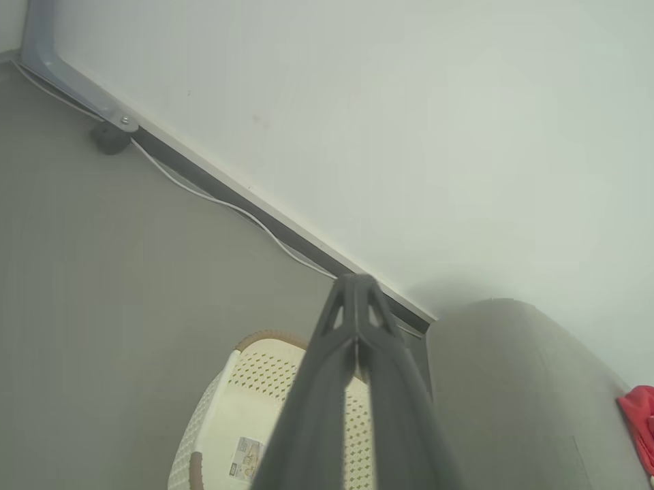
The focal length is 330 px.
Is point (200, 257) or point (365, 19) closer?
point (365, 19)

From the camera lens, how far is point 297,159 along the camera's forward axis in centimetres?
69.7

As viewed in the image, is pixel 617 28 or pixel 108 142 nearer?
pixel 617 28

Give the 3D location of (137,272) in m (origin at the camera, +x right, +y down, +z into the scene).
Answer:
(-0.307, 0.046, 0.571)

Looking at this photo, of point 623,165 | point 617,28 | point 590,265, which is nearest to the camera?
point 617,28

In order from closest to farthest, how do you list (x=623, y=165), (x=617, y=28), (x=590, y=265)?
1. (x=617, y=28)
2. (x=623, y=165)
3. (x=590, y=265)

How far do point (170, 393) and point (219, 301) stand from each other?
0.180 metres

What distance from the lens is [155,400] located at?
470mm

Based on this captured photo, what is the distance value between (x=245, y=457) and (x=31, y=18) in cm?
76.7

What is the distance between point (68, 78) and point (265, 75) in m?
0.348

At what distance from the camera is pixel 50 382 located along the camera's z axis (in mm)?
418

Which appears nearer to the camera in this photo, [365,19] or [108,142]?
[365,19]

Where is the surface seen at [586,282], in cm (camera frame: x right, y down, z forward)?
(64.4, 9.3, 74.0)

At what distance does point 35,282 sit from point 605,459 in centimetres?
84.0

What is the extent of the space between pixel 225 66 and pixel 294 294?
1.517 ft

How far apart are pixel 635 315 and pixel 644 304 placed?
0.046 meters

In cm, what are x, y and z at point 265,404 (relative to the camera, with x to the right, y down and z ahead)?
(-9.9, 26.2, 54.0)

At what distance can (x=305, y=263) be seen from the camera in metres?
0.830

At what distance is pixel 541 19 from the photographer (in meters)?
0.461

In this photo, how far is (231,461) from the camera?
0.462 meters

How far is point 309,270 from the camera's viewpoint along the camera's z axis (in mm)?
826

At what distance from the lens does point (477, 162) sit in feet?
2.038

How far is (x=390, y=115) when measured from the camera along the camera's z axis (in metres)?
0.602
